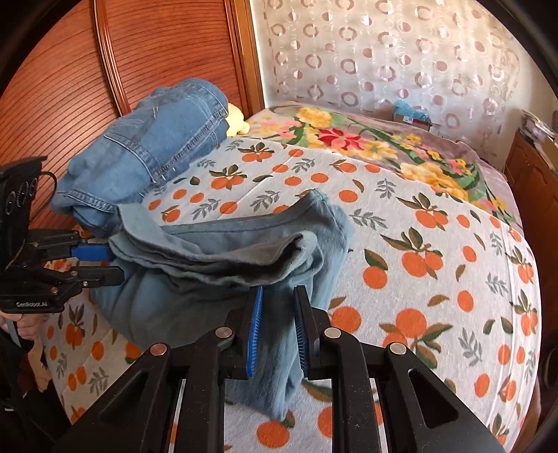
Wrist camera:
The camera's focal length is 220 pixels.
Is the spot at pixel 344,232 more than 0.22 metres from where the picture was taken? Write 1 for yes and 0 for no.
0

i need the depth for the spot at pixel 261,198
0.245 metres

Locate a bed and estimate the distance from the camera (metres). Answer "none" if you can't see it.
436,279, 0.150 metres

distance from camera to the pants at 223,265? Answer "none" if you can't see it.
0.146 metres

